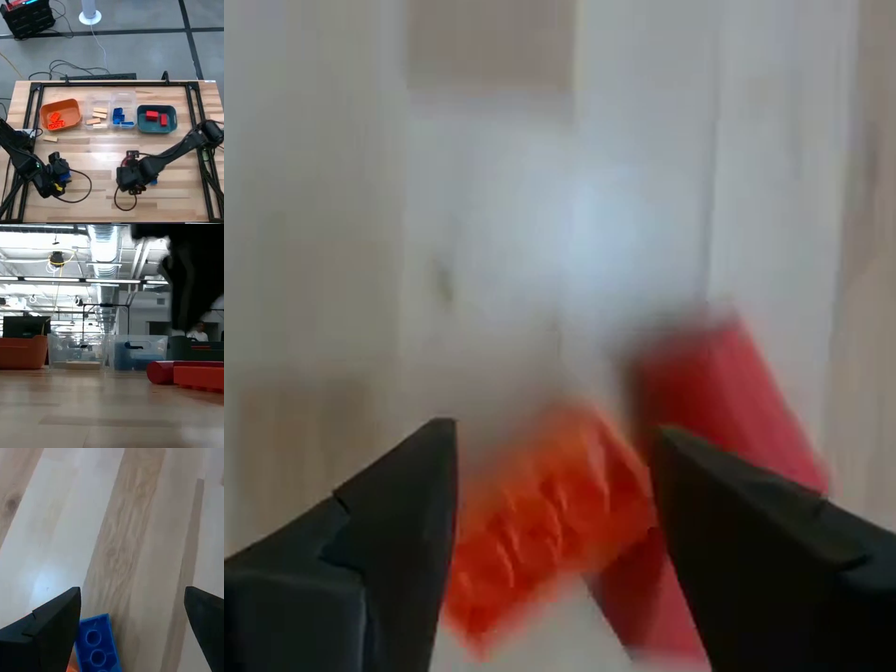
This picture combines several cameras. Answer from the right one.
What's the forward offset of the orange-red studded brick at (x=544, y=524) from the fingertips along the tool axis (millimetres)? About 35 mm.
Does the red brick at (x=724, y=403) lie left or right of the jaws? Hmm, right.
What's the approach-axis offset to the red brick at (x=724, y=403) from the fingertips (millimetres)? The red brick at (x=724, y=403) is 52 mm ahead.
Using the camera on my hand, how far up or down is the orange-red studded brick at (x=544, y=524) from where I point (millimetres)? Just 44 mm down.
